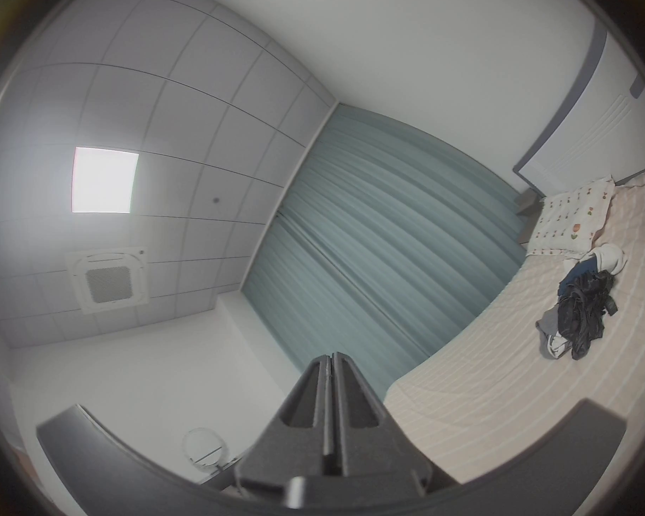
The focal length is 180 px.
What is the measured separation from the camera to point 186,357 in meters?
2.064

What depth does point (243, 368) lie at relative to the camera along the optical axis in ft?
7.933

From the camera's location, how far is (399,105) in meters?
1.289

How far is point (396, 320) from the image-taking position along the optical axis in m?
1.732

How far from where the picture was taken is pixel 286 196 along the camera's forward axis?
2491 mm

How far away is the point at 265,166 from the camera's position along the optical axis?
200.5 centimetres

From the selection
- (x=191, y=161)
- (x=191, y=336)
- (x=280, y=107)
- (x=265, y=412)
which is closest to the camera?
(x=191, y=161)

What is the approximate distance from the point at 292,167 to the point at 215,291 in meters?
2.272

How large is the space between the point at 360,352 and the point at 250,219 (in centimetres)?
219.9

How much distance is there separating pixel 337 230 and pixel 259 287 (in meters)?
1.691

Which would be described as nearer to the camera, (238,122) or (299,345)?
(238,122)

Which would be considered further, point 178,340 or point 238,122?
point 178,340

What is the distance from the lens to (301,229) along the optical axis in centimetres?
235.7

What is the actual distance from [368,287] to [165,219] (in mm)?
2264

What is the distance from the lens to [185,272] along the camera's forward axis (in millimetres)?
2117

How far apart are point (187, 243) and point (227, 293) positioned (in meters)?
1.349

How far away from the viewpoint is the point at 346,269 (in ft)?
6.662

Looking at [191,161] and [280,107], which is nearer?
[191,161]

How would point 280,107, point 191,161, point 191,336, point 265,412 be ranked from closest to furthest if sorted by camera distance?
1. point 191,161
2. point 280,107
3. point 265,412
4. point 191,336

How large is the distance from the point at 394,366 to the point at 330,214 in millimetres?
1861

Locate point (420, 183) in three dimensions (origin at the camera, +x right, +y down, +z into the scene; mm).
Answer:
(931, -717, 1544)

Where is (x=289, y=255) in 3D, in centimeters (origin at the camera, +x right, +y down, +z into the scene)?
(-44.7, -3.4, 248.5)

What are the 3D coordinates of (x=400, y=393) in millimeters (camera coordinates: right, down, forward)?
(606, 1045, 1146)
